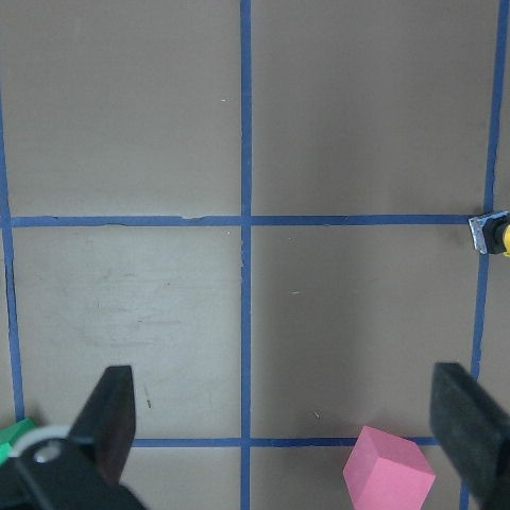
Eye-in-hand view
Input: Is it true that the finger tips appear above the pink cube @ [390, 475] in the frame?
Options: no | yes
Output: yes
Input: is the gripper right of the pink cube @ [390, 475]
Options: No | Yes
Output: No
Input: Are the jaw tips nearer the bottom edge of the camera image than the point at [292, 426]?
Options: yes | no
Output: no
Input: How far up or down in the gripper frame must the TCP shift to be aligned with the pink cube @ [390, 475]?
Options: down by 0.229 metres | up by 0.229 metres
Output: down by 0.229 metres
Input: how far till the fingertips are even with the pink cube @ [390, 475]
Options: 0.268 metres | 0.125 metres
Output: 0.268 metres
